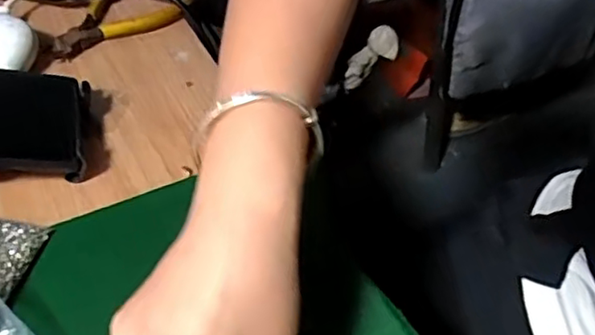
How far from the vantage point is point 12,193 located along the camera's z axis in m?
0.355

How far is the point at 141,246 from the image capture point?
0.334m

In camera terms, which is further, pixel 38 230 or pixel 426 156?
pixel 426 156

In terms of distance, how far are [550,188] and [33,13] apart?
387 millimetres

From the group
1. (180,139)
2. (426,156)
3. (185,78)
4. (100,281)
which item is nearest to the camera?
(100,281)

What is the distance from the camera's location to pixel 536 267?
0.364m

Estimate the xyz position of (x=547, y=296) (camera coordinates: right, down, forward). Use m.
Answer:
(0.129, 0.067, 0.358)

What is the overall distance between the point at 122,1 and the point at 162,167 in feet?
0.621

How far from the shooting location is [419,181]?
4.811 feet

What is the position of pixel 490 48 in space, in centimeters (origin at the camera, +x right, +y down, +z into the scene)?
(34.2, -21.7, 118.8)

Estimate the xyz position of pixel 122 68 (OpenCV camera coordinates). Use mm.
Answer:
(-126, -71, 433)

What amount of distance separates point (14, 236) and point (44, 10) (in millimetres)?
225

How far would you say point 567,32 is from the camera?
124.5 centimetres

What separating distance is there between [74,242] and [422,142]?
1.217 metres

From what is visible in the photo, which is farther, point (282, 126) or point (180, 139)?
point (180, 139)

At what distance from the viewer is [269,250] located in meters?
0.234

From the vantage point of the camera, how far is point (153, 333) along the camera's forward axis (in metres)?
0.221

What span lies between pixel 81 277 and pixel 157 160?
3.47 inches

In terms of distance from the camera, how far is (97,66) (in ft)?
1.413

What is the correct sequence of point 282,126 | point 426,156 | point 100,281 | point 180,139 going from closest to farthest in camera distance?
point 282,126 < point 100,281 < point 180,139 < point 426,156

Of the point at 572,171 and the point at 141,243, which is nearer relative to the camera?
the point at 141,243

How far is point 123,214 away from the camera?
34.8 centimetres

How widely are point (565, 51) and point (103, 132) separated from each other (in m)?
1.136
